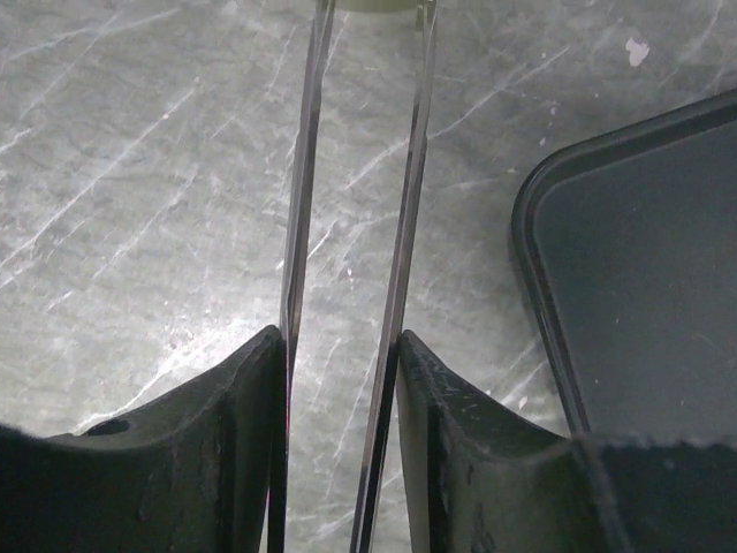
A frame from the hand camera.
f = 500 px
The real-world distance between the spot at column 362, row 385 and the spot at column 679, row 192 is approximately 195 millimetres.
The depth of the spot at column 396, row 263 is 267 millimetres.
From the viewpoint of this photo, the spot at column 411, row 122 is 257 millimetres away.
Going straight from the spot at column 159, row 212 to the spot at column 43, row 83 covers 91 millimetres.
